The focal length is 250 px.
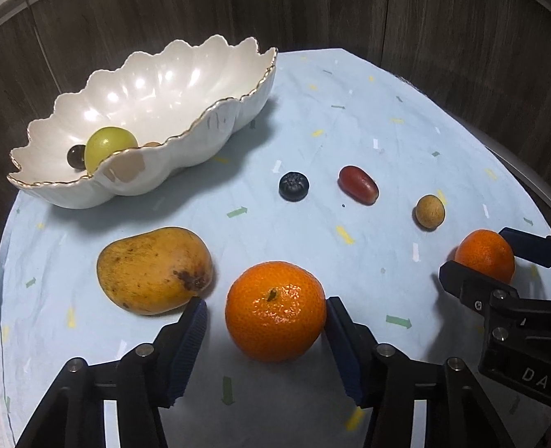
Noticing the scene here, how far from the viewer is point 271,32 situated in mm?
464

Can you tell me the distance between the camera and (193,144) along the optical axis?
0.14m

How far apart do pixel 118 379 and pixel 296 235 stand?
0.13 metres

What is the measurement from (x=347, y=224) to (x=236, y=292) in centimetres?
9.0

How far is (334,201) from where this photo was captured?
0.17m

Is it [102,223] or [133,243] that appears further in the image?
[102,223]

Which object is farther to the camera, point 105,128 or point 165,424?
point 105,128

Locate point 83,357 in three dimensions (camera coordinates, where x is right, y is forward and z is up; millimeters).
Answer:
(-119, 106, -81)

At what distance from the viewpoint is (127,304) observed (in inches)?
4.29

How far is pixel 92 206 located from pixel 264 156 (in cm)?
14.2

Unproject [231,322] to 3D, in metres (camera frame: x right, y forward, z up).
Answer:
(-0.019, 0.101, -0.042)

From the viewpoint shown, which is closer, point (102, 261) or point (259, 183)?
point (102, 261)

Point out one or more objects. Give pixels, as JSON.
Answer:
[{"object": "green fruit", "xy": [109, 149]}]

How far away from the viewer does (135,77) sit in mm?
264

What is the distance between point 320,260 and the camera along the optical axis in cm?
14.6

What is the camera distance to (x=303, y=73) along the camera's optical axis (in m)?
0.31

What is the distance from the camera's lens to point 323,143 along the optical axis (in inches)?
8.35

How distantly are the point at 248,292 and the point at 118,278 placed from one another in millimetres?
70
